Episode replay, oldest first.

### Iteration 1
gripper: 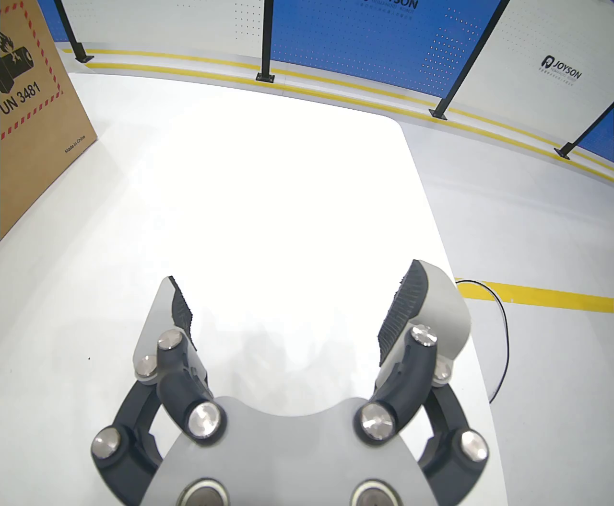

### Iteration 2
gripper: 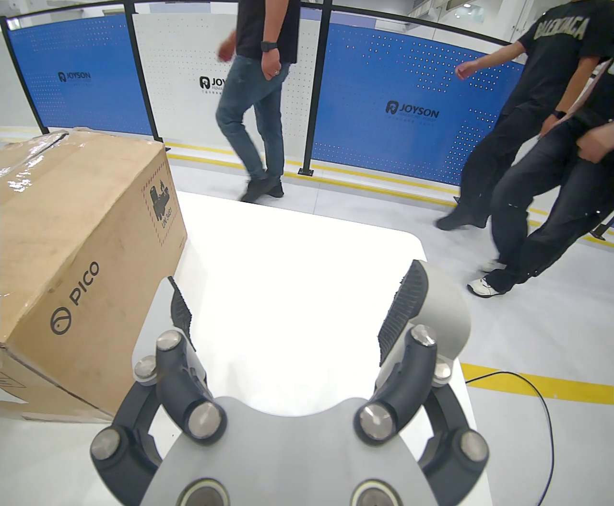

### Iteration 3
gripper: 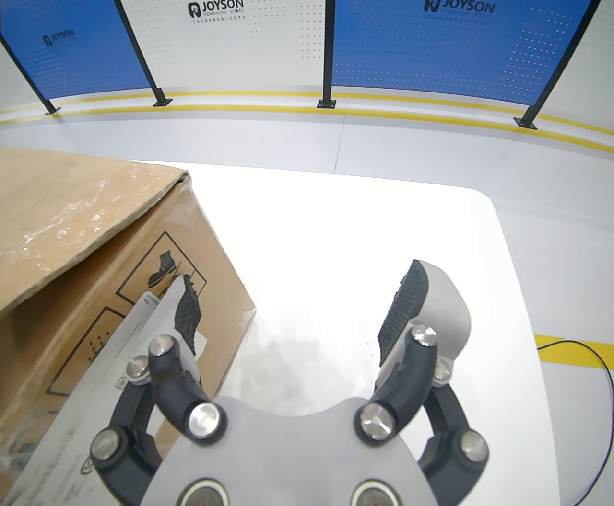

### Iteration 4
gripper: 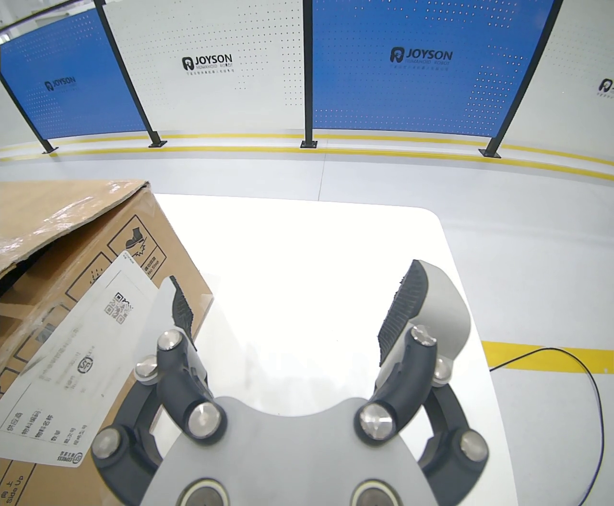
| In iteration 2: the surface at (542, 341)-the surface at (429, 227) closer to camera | the surface at (542, 341) |
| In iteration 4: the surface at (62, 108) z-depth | 200.3 cm |
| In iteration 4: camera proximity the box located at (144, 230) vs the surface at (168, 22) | the box located at (144, 230) |
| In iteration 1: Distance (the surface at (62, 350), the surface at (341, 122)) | 43.8 cm |
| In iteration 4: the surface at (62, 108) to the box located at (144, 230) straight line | 311.0 cm |
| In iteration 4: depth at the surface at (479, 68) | 144.2 cm |
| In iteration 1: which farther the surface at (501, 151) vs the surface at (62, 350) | the surface at (501, 151) |
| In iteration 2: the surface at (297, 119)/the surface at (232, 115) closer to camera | the surface at (232, 115) |
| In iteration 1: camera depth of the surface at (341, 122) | 38.3 cm |
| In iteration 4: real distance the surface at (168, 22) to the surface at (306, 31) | 98.7 cm |
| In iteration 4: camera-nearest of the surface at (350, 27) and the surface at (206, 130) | the surface at (350, 27) |
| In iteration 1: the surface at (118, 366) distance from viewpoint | 16.4 cm |
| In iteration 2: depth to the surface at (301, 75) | 173.7 cm |
